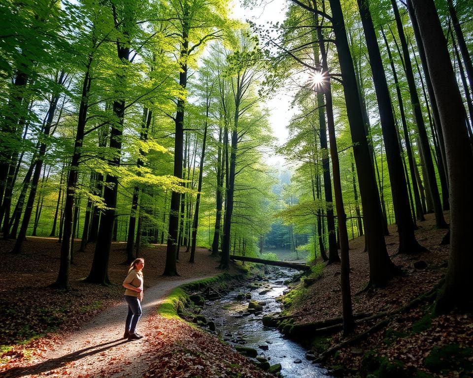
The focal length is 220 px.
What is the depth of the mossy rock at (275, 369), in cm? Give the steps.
Edge pixels: (268, 371), (281, 366)
Actual span: about 36.3 cm
Apparent span = sqrt((281 - 268)^2 + (371 - 366)^2) = 14 px
Distance from the camera = focal length * actual span / apparent span = 220 * 36.3 / 14 = 570.4 cm
